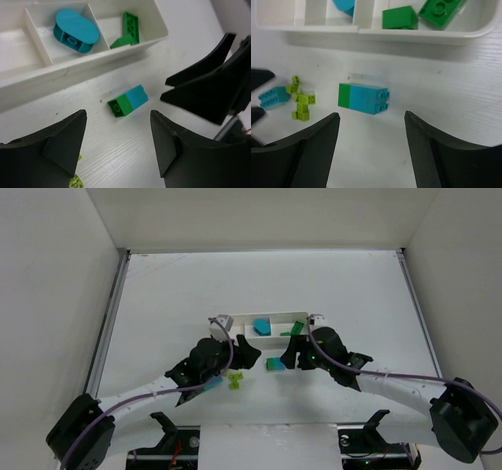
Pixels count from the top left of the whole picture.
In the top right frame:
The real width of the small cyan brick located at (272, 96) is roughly 1.4 inches.
